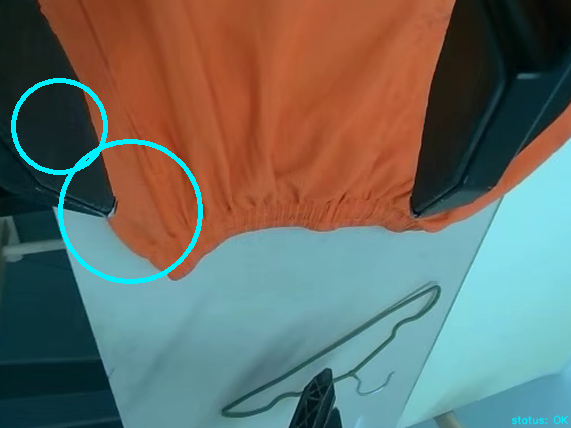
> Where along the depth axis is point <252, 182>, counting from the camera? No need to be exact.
28 cm
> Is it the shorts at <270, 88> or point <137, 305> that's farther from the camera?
point <137, 305>
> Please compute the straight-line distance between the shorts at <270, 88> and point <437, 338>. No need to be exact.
43 cm
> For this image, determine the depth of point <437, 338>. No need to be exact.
55 cm
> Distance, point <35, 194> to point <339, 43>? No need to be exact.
21 cm
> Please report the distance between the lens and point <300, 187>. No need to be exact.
30 cm
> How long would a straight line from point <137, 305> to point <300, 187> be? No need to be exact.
15 cm
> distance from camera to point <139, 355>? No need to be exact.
38 cm
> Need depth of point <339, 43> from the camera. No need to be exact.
26 cm
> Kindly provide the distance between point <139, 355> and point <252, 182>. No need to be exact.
20 cm
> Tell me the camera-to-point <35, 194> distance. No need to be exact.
8 cm
